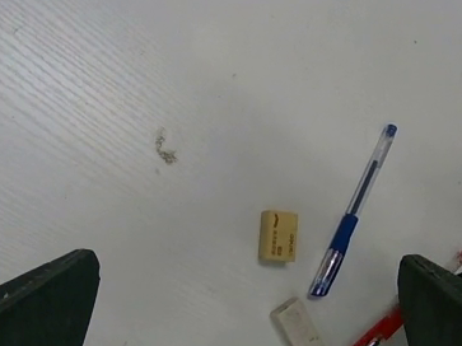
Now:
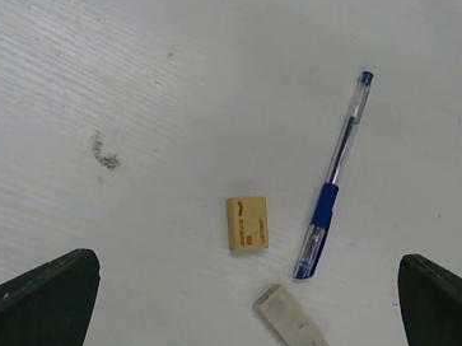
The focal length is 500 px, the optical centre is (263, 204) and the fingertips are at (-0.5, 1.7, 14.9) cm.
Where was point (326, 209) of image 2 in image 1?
[344, 236]
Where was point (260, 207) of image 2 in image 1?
[292, 223]
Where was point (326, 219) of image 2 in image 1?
[343, 246]
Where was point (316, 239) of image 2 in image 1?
[333, 262]
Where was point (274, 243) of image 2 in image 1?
[299, 258]
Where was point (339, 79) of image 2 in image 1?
[366, 130]
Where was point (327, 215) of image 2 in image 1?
[345, 242]
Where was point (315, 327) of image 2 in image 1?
[322, 343]
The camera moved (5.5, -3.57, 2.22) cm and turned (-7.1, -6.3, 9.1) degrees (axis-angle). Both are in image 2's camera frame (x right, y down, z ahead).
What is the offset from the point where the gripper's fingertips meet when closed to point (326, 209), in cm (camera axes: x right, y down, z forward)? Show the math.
In image 1: (344, 236)
Lens distortion: small
Corrected for the turn = (344, 236) rotated by (7.1, 6.3, -9.1) degrees = (401, 156)
Parallax in x = 401 - 326 = 75 px
Pixels from centre = 401 - 263 = 138 px
Depth = (focal length * move right - pixels from centre * move ahead) / parallax = (500 * 5.5 - 138 * 2.22) / 75 = (2750 - 306.36) / 75 = 2443.64 / 75 = 32.6 cm
Right of the camera = (x - centre x) * depth / focal length = (326 - 263) * 32.6 / 500 = 4.1 cm
Down from the camera = (y - centre y) * depth / focal length = (209 - 204) * 32.6 / 500 = 0.3 cm
From the fingertips = (right, down, depth) - fingertips = (4.1, 0.3, 32.6) - (-0.5, 1.7, 14.9) = (4.6, -1.4, 17.7) cm
Between the fingers? no
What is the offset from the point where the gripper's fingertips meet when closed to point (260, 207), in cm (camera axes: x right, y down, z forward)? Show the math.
In image 1: (292, 223)
Lens distortion: small
Corrected for the turn = (292, 223) rotated by (7.1, 6.3, -9.1) degrees = (346, 152)
Parallax in x = 346 - 260 = 86 px
Pixels from centre = 346 - 263 = 83 px
Depth = (focal length * move right - pixels from centre * move ahead) / parallax = (500 * 5.5 - 83 * 2.22) / 86 = (2750 - 184.26) / 86 = 2565.74 / 86 = 29.8 cm
Right of the camera = (x - centre x) * depth / focal length = (260 - 263) * 29.8 / 500 = -0.2 cm
Down from the camera = (y - centre y) * depth / focal length = (207 - 204) * 29.8 / 500 = 0.2 cm
From the fingertips = (right, down, depth) - fingertips = (-0.2, 0.2, 29.8) - (-0.5, 1.7, 14.9) = (0.3, -1.5, 14.9) cm
Between the fingers? no
